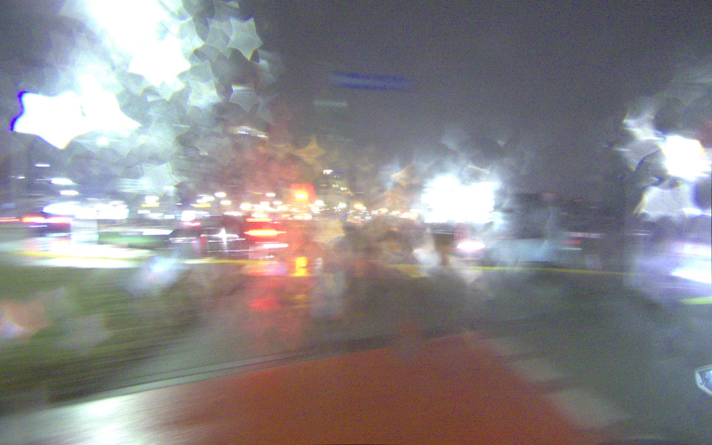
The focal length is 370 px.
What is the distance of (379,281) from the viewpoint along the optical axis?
26.2ft

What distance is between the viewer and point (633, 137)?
25.4ft

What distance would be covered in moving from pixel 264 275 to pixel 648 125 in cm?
878

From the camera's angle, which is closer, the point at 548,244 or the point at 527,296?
the point at 527,296

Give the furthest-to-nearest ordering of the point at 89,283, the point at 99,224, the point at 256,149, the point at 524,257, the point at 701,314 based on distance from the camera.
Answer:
the point at 256,149, the point at 99,224, the point at 524,257, the point at 89,283, the point at 701,314

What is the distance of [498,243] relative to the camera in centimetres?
1271

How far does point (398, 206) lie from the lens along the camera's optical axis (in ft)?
58.2

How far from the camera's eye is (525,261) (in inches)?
465

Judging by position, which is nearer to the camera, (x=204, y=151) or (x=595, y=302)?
(x=595, y=302)

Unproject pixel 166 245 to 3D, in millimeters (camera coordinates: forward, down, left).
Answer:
(13159, 701, 6922)

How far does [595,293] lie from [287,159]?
2425 inches

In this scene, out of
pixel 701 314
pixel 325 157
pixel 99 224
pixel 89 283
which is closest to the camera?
pixel 325 157

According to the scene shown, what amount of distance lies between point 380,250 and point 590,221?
35322 mm

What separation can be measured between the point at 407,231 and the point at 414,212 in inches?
2272

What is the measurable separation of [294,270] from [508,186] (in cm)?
1403

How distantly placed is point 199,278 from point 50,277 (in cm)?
254

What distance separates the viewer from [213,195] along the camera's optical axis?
40346mm

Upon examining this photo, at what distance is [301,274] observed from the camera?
864 centimetres

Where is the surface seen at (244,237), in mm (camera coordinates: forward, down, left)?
(12960, 439, 4058)

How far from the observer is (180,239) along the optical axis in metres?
13.2

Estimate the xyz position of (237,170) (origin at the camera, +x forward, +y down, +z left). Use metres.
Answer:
(44.83, -6.41, 14.89)

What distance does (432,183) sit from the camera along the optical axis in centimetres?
1771

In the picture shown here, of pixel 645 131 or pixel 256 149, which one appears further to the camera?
pixel 256 149
